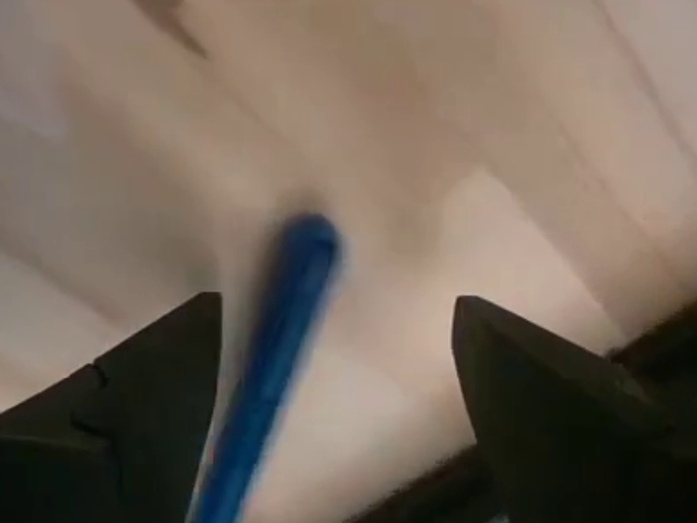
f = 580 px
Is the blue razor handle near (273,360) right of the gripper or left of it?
left

